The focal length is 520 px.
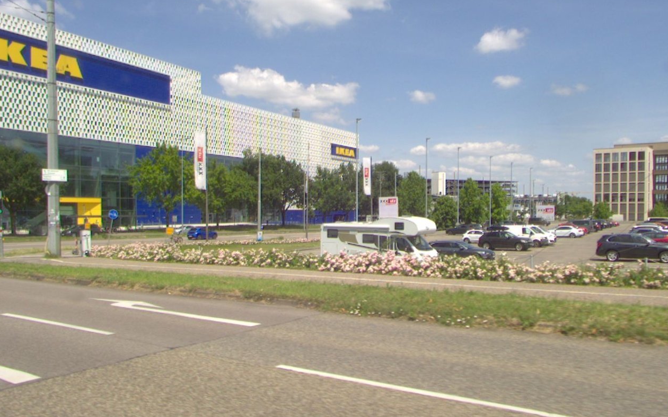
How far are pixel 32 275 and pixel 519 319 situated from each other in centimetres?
1395

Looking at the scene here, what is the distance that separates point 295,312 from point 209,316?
1463mm

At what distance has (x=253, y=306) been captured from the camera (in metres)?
9.85

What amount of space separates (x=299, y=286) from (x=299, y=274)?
3426mm

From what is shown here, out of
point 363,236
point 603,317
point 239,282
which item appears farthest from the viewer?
point 363,236

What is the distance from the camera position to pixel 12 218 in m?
66.6

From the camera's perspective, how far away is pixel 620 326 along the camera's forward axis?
7.09 meters

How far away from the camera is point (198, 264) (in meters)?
18.1

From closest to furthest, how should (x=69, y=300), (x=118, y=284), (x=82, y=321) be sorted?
(x=82, y=321)
(x=69, y=300)
(x=118, y=284)

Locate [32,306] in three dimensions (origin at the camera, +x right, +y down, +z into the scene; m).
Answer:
(-5.60, 1.75, 9.65)

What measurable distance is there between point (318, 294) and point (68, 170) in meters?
18.6

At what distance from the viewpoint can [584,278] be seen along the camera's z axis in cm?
1204

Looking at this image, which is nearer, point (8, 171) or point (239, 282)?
point (239, 282)

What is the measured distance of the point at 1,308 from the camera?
936cm

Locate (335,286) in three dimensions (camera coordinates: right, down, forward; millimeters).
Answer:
(28, 1570, 10822)

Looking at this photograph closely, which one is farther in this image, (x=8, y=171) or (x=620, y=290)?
(x=8, y=171)

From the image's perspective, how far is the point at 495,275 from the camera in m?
13.0

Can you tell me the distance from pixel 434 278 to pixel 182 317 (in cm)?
712

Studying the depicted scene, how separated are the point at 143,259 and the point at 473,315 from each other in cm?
1575

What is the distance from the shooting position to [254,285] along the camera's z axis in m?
11.1

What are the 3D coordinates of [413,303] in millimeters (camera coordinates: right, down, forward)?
(1373, 1580, 8916)

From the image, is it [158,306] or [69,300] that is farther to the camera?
[69,300]

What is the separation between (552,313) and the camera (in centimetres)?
787
